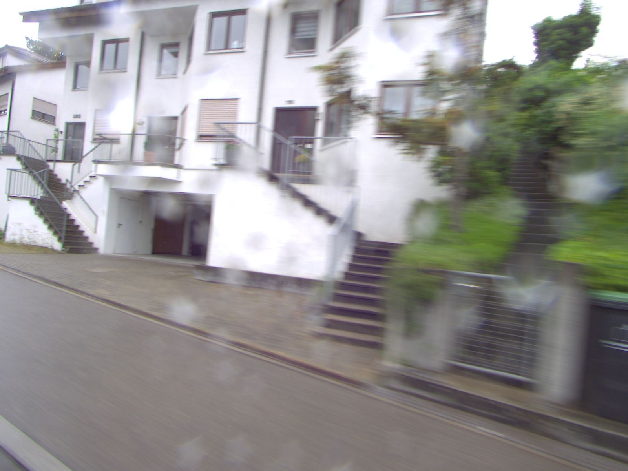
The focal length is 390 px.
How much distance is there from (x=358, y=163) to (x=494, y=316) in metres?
5.64

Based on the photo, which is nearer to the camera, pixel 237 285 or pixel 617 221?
pixel 617 221

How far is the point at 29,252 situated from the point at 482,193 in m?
13.0

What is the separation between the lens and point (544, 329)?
3.59 m

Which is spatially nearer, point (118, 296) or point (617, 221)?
point (617, 221)

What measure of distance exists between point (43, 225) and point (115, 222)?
219 cm

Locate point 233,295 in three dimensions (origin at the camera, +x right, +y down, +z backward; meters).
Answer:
(-1.59, 1.15, -7.59)

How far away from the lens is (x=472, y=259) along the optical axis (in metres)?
4.83

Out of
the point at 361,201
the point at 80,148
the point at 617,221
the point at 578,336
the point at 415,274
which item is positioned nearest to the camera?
the point at 578,336

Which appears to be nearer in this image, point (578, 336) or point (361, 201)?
point (578, 336)

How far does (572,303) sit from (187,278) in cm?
803

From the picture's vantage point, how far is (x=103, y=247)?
1349 centimetres

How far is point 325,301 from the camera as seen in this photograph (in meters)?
6.56

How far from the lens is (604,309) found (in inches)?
131

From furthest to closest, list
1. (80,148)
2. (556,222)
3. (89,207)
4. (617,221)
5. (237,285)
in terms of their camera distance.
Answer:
(80,148)
(89,207)
(237,285)
(556,222)
(617,221)

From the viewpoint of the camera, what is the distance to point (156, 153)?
525 inches

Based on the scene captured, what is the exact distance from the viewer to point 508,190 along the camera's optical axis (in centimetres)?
868

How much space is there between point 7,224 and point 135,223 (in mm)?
5601

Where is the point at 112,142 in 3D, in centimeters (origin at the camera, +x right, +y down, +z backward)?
(-722, -322, -1379)

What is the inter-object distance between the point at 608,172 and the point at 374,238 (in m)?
4.59

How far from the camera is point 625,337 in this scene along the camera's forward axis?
127 inches

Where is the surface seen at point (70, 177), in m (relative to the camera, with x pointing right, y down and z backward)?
(-10.21, -2.33, -16.00)

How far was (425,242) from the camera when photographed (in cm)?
579
